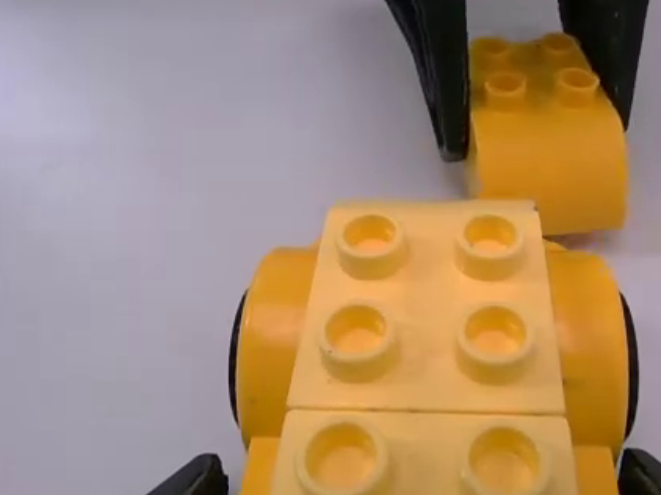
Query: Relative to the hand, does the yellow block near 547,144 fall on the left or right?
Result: right
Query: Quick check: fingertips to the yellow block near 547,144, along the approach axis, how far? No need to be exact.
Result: approximately 0.06 m
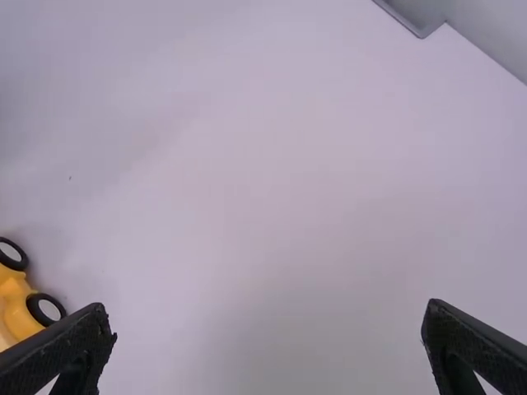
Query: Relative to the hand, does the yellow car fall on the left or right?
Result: left
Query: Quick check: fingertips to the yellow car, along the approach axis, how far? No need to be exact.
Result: approximately 0.07 m
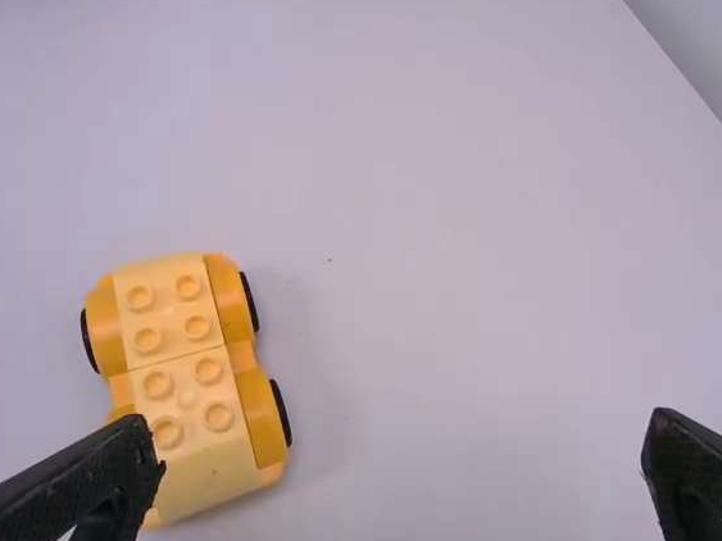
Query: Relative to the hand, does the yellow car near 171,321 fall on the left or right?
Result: left
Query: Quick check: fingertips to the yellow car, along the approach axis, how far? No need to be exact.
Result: approximately 0.08 m
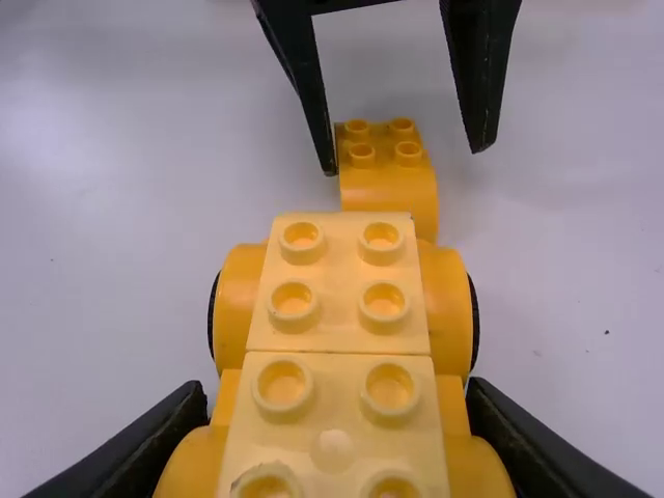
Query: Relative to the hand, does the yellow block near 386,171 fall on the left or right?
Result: right
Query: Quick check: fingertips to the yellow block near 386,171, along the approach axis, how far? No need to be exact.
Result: approximately 0.07 m
